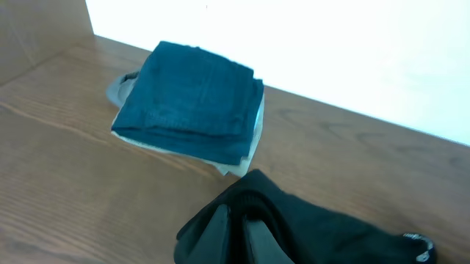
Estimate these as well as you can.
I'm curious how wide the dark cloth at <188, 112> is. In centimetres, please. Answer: I'd say 23.6 centimetres.
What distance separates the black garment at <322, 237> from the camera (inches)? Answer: Estimated at 15.4 inches.
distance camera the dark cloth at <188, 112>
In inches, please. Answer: About 17.6 inches from the camera.
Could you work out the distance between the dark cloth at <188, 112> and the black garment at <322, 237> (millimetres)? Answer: It comes to 318 millimetres.
